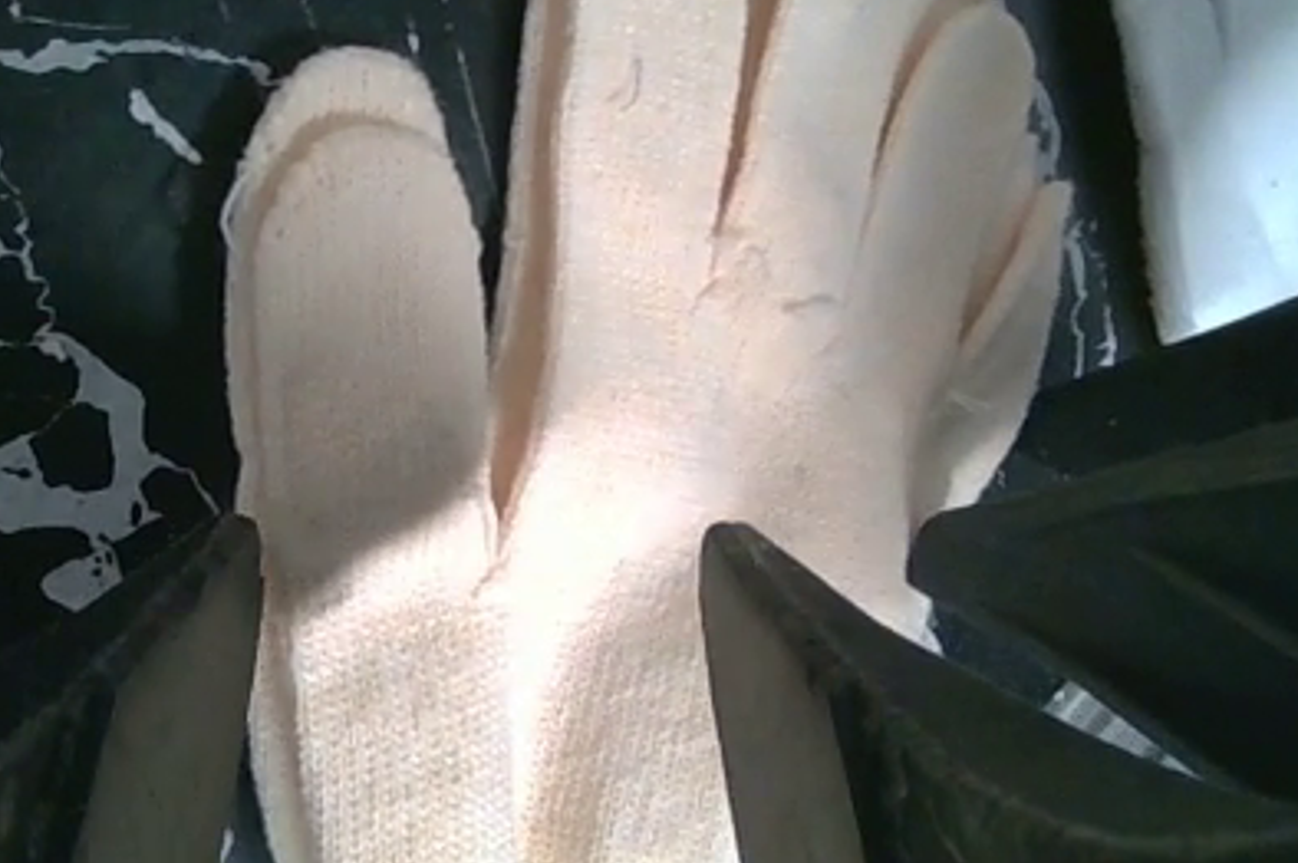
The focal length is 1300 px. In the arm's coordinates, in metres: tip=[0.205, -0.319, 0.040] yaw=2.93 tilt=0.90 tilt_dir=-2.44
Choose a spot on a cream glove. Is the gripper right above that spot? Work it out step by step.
Cream glove: at (785, 242)
Spot straight below the gripper: (405, 517)
Gap right in the picture ≈ 0.061 m
Gap up in the picture ≈ 0.031 m
Picture right, in the arm's axes = (cos(yaw), sin(yaw)) = (cos(2.93), sin(2.93)) = (-0.978, 0.210)
Picture up, in the arm's axes = (-sin(yaw), cos(yaw)) = (-0.210, -0.978)
Move = gap right * picture right + gap up * picture up = 0.061 * (-0.978, 0.210) + 0.031 * (-0.210, -0.978) = (-0.066, -0.018) m
New position = tip + move = (0.205, -0.319) + (-0.066, -0.018) = (0.139, -0.337) m
Length of the move = sqrt((-0.066)^2 + (-0.018)^2) = 0.068 m
Lined up (within 0.02 m)? 0.068 >= 0.02, so no
